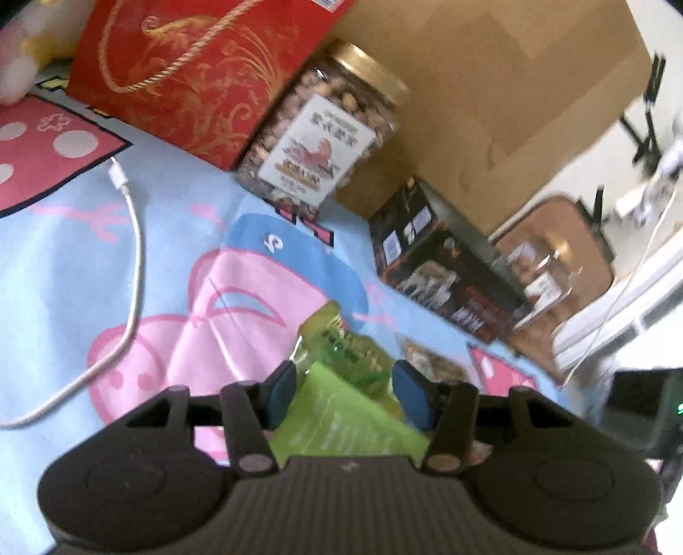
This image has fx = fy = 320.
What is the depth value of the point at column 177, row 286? The depth is 15.5 cm.
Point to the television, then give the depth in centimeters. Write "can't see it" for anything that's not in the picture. can't see it
